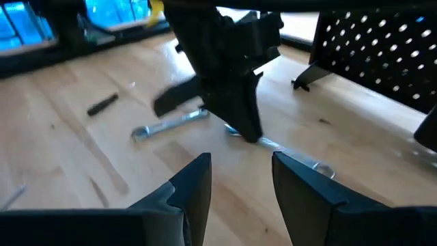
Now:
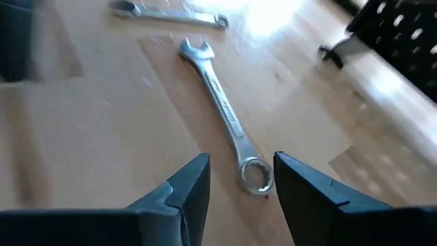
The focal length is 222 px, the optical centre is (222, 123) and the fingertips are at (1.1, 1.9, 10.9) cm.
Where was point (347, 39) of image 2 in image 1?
[307, 68]
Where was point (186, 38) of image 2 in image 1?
[184, 136]
